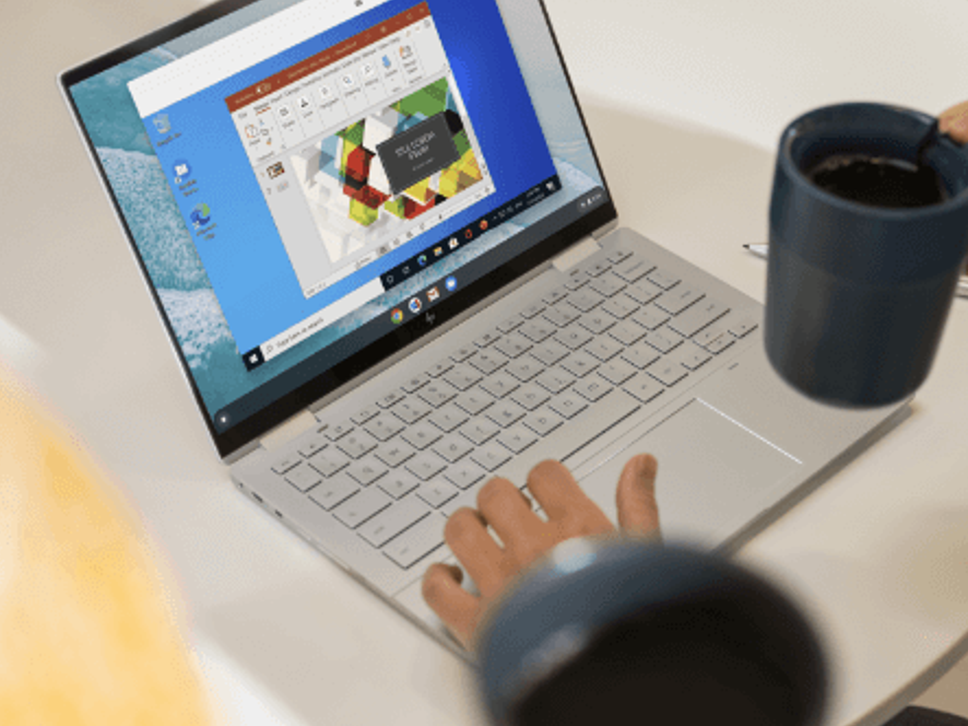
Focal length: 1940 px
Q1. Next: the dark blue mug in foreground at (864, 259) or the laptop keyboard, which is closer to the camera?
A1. I'd say the dark blue mug in foreground.

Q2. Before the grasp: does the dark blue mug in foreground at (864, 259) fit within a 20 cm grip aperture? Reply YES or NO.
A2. YES

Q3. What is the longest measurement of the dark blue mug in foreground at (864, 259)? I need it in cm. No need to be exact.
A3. I make the dark blue mug in foreground at (864, 259) about 12 cm.

